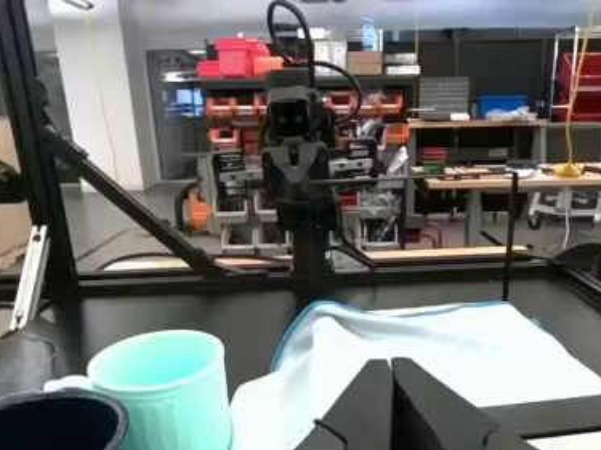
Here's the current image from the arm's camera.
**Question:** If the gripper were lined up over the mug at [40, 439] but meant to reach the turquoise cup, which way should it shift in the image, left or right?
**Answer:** right

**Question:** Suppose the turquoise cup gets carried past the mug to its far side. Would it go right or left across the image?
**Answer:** left

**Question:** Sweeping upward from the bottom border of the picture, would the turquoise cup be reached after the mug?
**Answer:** yes

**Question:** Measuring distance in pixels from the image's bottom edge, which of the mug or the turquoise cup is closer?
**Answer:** the mug

